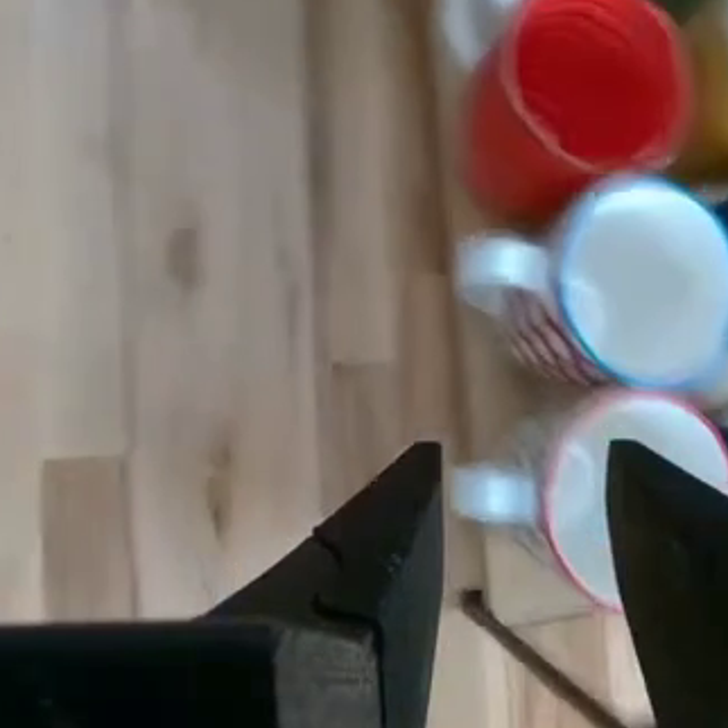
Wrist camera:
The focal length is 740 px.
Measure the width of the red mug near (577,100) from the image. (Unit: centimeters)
9.9 cm
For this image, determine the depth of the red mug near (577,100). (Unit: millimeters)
319 mm
